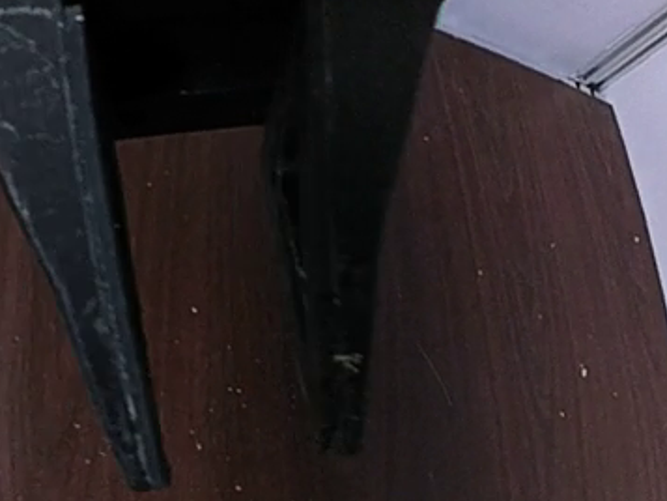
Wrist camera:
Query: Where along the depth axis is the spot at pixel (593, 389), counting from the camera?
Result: 0.542 meters
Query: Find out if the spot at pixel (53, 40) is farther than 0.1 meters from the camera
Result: no
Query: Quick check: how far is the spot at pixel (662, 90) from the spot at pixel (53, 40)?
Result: 0.792 meters
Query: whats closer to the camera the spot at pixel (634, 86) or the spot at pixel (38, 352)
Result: the spot at pixel (38, 352)
